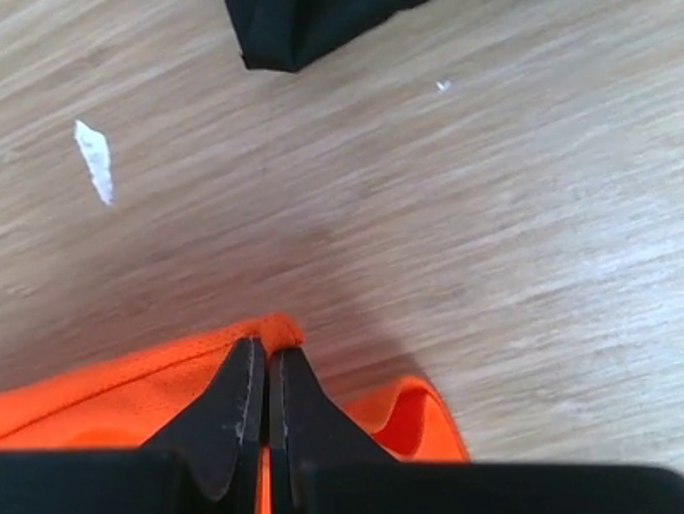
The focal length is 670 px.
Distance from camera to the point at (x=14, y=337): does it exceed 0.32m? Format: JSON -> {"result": false}
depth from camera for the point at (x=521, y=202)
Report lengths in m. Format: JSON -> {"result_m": 0.21}
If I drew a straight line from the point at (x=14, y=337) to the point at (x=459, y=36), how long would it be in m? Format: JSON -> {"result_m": 0.19}
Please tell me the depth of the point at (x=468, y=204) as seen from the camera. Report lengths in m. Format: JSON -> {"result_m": 0.21}
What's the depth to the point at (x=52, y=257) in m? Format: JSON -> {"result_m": 0.23}
